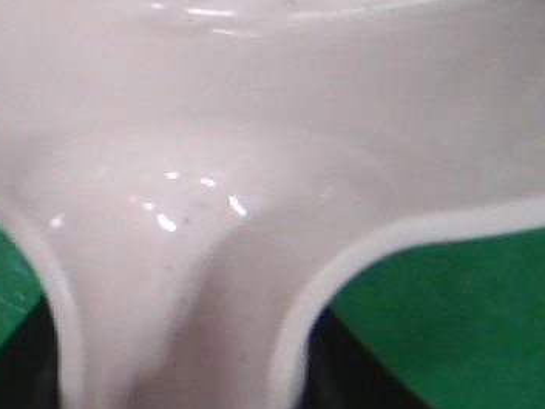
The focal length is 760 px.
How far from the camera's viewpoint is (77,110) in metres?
0.130

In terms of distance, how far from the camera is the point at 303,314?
0.358ft

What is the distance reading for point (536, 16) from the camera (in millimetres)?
139

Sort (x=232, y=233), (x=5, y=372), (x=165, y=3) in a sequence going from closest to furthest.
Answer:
(x=5, y=372) < (x=232, y=233) < (x=165, y=3)

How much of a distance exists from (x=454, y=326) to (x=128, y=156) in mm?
96

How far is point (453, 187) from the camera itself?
0.351ft

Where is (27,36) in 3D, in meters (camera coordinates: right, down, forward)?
(-0.046, -0.032, 0.138)

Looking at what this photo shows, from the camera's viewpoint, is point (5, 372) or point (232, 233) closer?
point (5, 372)

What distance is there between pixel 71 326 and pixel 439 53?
7.9 cm

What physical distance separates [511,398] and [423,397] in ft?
0.065

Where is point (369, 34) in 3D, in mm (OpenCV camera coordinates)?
(18, -32, 143)

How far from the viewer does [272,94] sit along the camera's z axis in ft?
0.443

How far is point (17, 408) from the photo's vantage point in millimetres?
83

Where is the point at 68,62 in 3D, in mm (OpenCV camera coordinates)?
(-38, -26, 137)

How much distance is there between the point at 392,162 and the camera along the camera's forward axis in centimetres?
12.0

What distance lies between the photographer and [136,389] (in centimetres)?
10.0

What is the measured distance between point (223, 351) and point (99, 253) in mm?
22

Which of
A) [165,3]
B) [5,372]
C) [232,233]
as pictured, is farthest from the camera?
[165,3]

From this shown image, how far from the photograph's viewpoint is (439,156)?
117mm

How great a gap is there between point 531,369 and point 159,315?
114mm

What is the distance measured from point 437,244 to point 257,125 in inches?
2.58

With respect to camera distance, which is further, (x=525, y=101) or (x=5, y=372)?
(x=525, y=101)
